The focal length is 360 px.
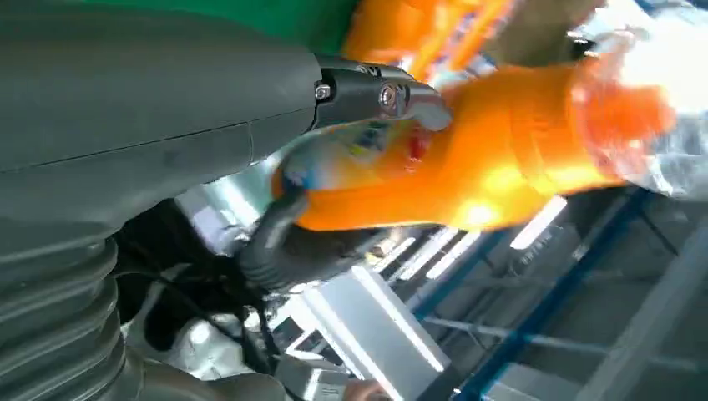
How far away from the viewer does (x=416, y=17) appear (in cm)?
30.3
